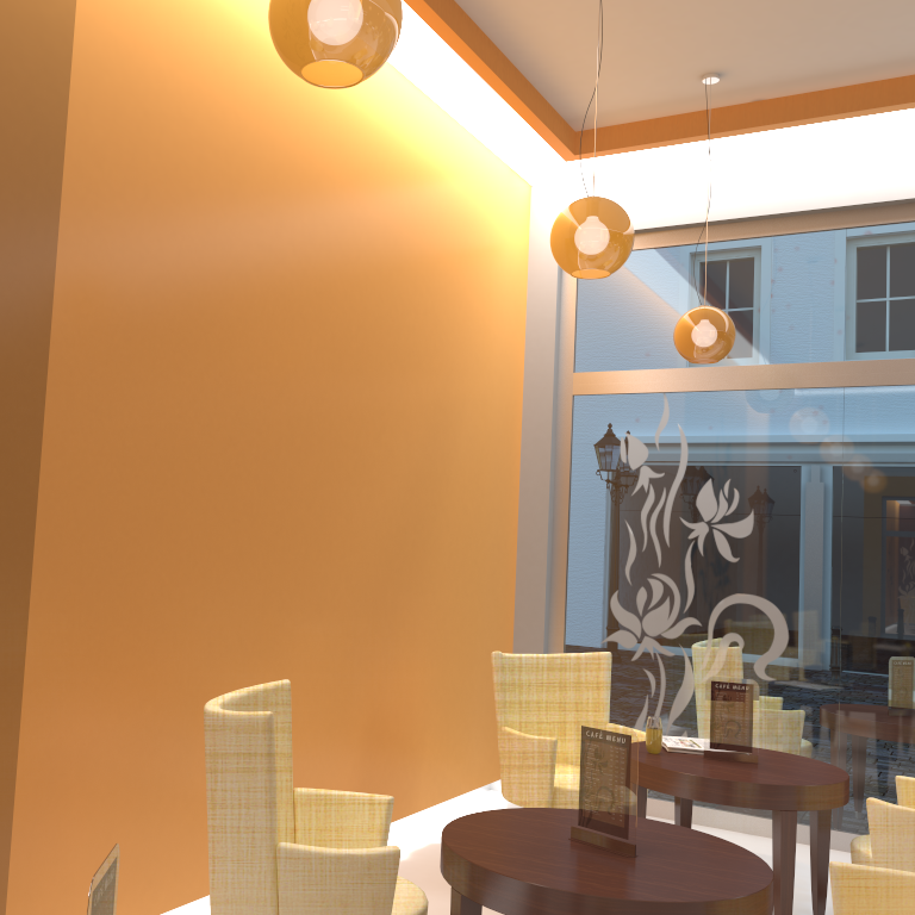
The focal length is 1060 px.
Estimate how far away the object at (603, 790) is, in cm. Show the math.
Edges: (616, 732), (604, 848)
True size ≈ 32.4 cm
Size in pixels = sqrt((616 - 604)^2 + (848 - 732)^2) = 117 px
Distance = focal length * true size / size in pixels = 1060 * 32.4 / 117 = 293.5 cm
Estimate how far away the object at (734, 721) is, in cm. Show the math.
Edges: (735, 682), (734, 759)
True size ≈ 31.8 cm
Size in pixels = sqrt((735 - 734)^2 + (759 - 682)^2) = 77 px
Distance = focal length * true size / size in pixels = 1060 * 31.8 / 77 = 437.8 cm
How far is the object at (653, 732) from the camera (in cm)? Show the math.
Edges: (654, 716), (654, 754)
True size ≈ 15.9 cm
Size in pixels = 754 - 716 = 38 px
Distance = focal length * true size / size in pixels = 1060 * 15.9 / 38 = 443.5 cm
